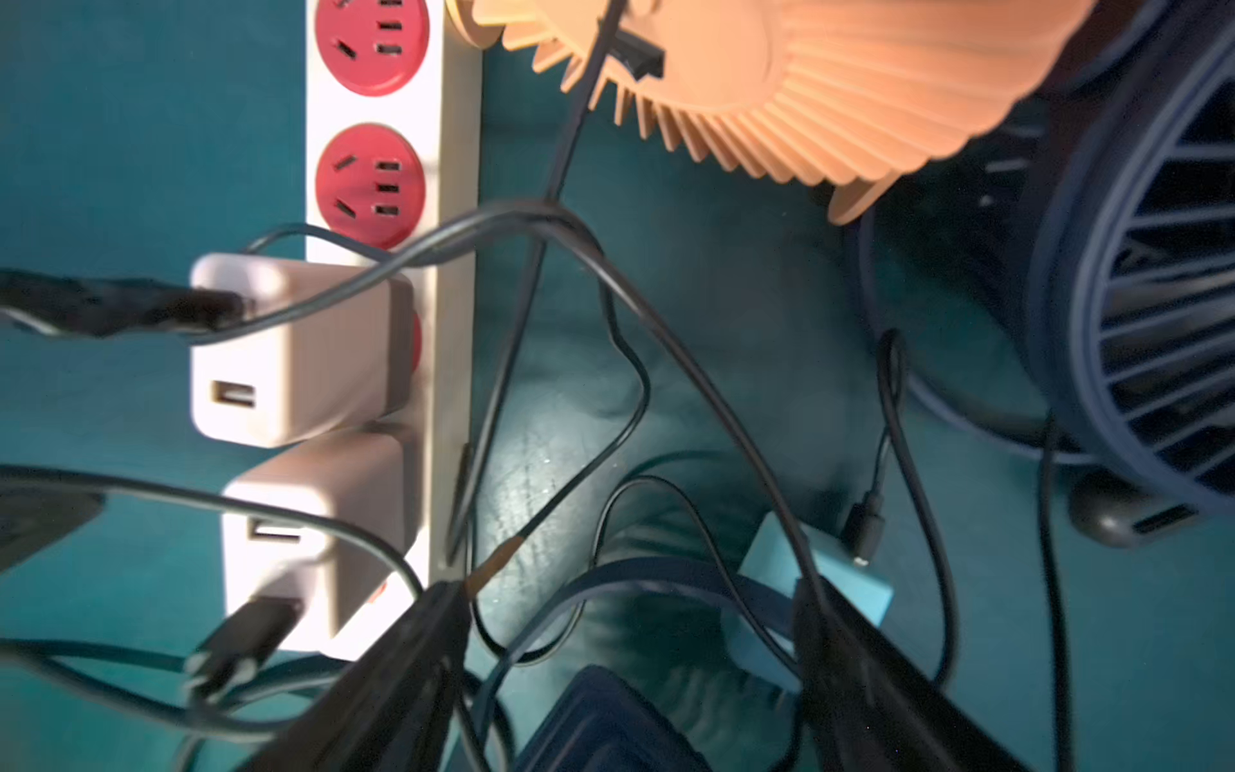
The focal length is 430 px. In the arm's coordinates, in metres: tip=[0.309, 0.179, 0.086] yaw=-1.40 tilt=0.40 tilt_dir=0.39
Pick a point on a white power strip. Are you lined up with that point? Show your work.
White power strip: pixel (431, 110)
Going straight down, the gripper lands at: (646, 498)
Offset right in the image ≈ -0.069 m
Offset up in the image ≈ 0.125 m
Image right, in the arm's axes = (cos(yaw), sin(yaw)) = (cos(-1.40), sin(-1.40)) = (0.170, -0.985)
Image up, in the arm's axes = (-sin(yaw), cos(yaw)) = (0.985, 0.170)
Move = offset right × image right + offset up × image up = -0.069 × (0.170, -0.985) + 0.125 × (0.985, 0.170) = (0.111, 0.089) m
New position = tip + move = (0.309, 0.179) + (0.111, 0.089) = (0.420, 0.268) m
Length of the move = √(0.111² + 0.089²) = 0.142 m
Lined up (within 0.02 m)? 0.142 ≥ 0.02, so no
